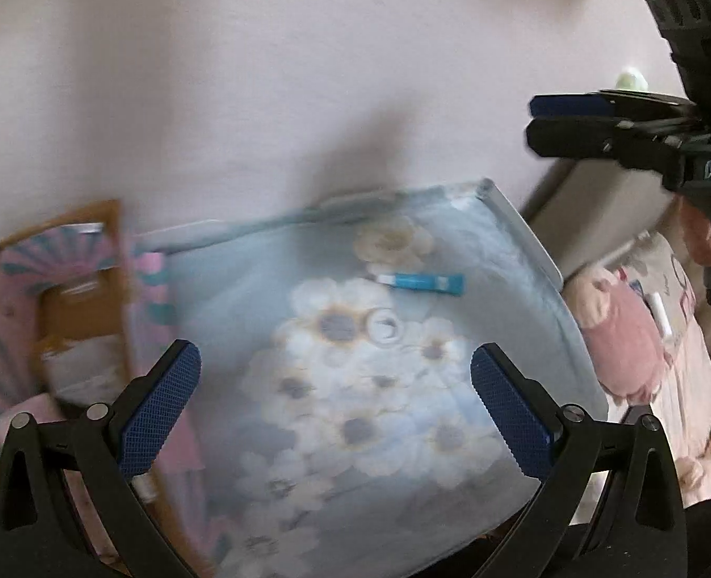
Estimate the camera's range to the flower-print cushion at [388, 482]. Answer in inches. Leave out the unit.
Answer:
11.2
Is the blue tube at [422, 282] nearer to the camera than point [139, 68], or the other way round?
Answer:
point [139, 68]
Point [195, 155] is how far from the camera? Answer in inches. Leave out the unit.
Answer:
10.2
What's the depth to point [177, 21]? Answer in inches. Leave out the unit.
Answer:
5.8
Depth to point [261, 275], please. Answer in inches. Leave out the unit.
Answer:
14.3
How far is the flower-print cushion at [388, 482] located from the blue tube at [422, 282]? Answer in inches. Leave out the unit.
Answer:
9.2
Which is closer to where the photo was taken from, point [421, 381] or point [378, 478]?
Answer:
point [378, 478]
